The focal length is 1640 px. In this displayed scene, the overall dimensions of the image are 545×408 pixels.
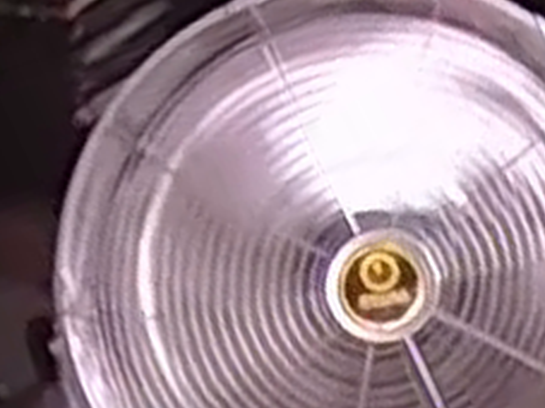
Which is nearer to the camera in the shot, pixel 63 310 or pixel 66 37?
pixel 63 310

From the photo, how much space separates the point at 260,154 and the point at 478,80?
194mm

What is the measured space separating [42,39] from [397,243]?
0.701 metres

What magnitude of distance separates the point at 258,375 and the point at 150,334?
8.4 cm

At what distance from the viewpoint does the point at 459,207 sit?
1332mm

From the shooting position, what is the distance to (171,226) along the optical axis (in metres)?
1.190

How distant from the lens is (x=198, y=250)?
1200 millimetres

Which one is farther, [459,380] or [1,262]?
[1,262]

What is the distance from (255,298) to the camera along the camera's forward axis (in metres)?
1.186

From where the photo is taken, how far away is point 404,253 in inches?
45.96

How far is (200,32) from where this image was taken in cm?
125.6

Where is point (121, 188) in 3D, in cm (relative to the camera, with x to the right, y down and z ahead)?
(-11.1, -1.1, 123.1)

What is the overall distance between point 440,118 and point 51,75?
62.2 centimetres

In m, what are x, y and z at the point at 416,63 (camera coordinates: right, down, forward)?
(0.110, -0.107, 1.251)

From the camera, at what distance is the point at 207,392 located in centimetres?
122.5

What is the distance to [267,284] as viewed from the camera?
1.185 m

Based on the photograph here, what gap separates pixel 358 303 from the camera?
1.181 metres

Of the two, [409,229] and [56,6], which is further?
[56,6]

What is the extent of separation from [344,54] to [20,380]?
621mm

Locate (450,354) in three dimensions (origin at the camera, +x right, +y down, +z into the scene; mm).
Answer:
(130, 111, 1204)

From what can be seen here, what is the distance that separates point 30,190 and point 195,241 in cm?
73.0
